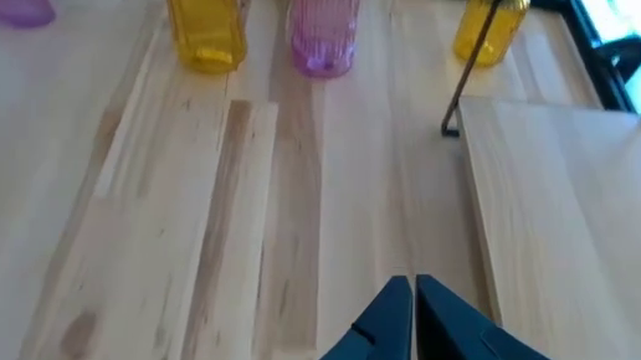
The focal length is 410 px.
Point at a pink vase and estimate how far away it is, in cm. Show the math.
Position in the image: (318, 22)
Opposite edges: (290, 39), (354, 39)
Size in the image = 354 - 290 = 64 px
Actual size ≈ 6.3 cm
Depth = focal length * actual size / size in the image = 410 * 6.3 / 64 = 40.4 cm
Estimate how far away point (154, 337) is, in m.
0.267
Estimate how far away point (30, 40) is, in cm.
37.5
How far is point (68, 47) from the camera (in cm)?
37.8
